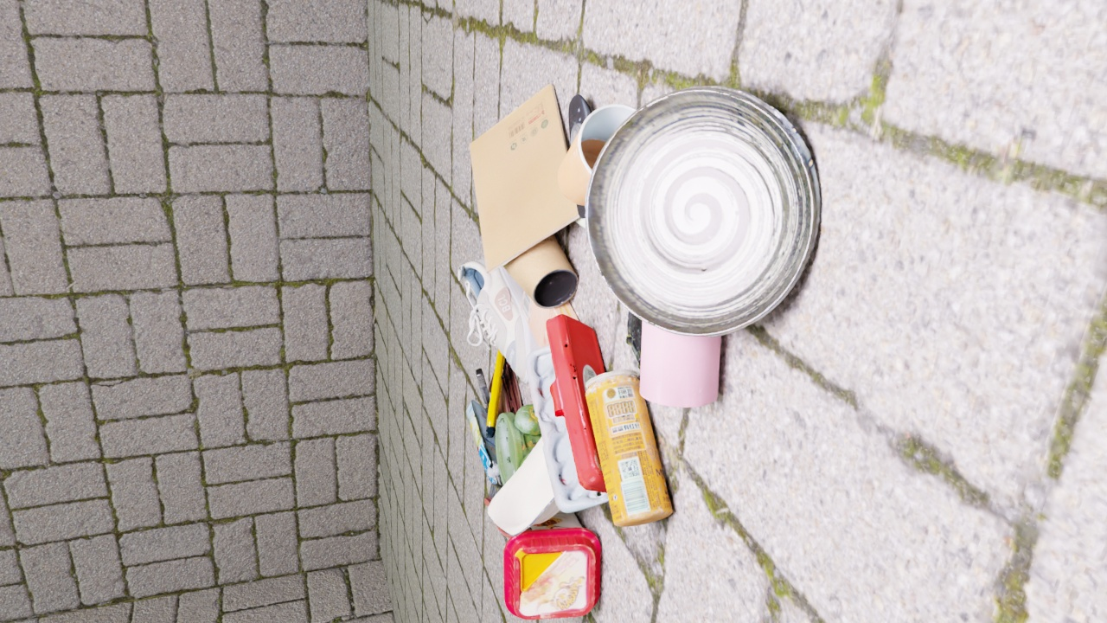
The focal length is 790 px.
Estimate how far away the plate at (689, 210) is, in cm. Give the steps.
Edges: (706, 86), (706, 335)
True size ≈ 18.1 cm
Size in pixels = 335 − 86 = 249 px
Depth = focal length × true size ÷ size in pixels = 790 × 18.1 ÷ 249 = 57.4 cm
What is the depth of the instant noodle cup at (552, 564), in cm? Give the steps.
Edges: (503, 570), (601, 570)
True size ≈ 12.2 cm
Size in pixels = 601 − 503 = 98 px
Depth = focal length × true size ÷ size in pixels = 790 × 12.2 ÷ 98 = 98.3 cm
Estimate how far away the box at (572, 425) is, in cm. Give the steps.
Edges: (566, 315), (569, 511)
True size ≈ 21.8 cm
Size in pixels = √((569 − 566)² + (511 − 315)²) = 196 px
Depth = focal length × true size ÷ size in pixels = 790 × 21.8 ÷ 196 = 87.9 cm
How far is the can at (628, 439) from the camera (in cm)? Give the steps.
Edges: (609, 372), (645, 523)
True size ≈ 15.4 cm
Size in pixels = √((645 − 609)² + (523 − 372)²) = 155 px
Depth = focal length × true size ÷ size in pixels = 790 × 15.4 ÷ 155 = 78.5 cm
